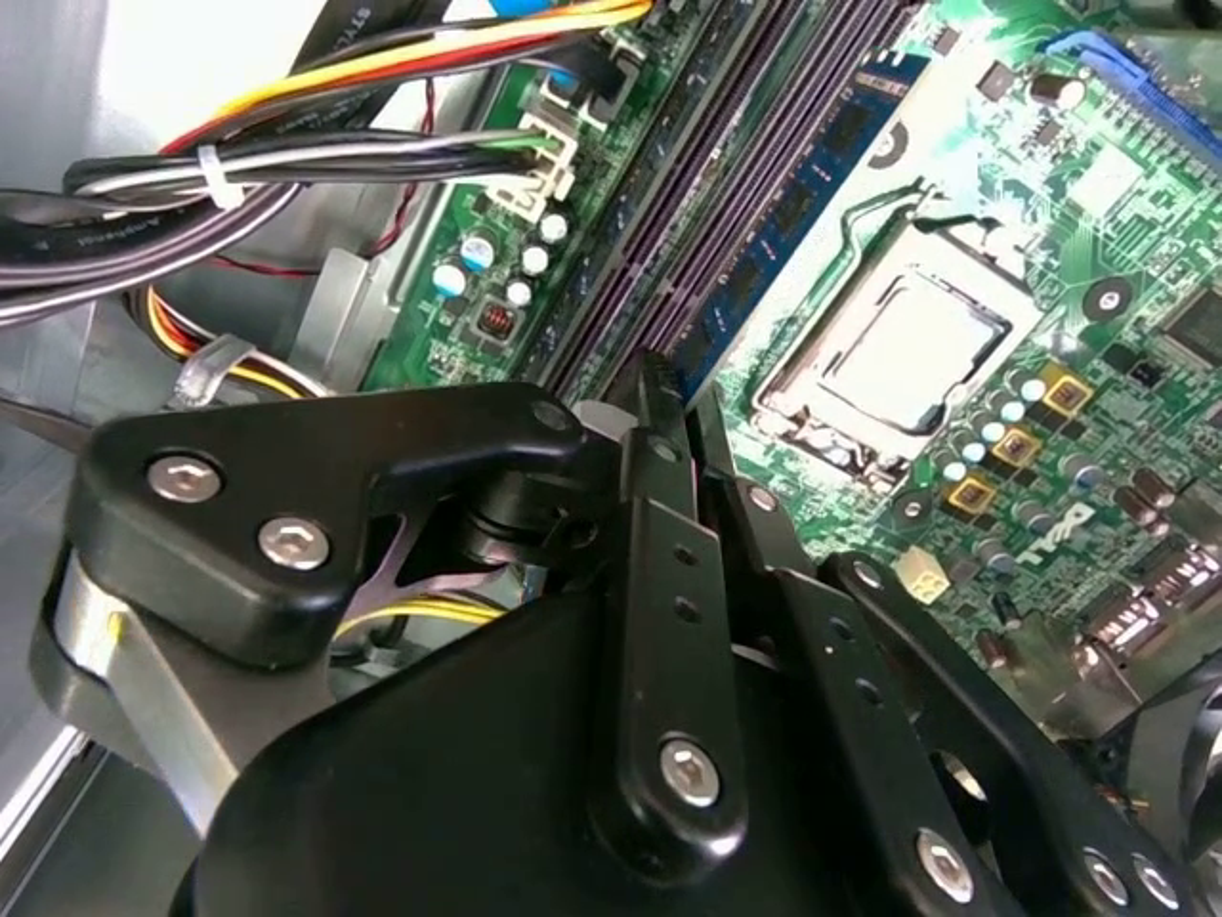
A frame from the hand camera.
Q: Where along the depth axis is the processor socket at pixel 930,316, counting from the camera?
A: 18.7cm, roughly.
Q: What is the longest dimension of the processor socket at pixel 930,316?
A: My estimate is 6.5cm.
